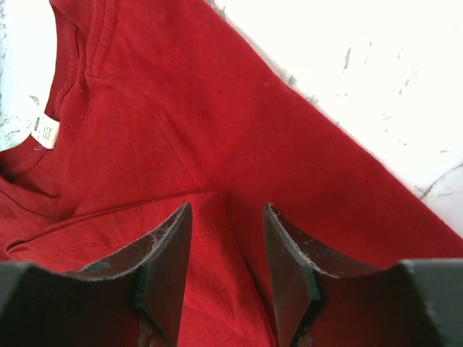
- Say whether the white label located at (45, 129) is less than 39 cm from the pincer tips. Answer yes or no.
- yes
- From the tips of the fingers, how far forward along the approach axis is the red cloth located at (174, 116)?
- 59 mm
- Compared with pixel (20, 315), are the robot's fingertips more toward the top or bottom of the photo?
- top
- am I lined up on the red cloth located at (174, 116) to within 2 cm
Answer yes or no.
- no
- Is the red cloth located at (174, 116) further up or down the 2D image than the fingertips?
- up
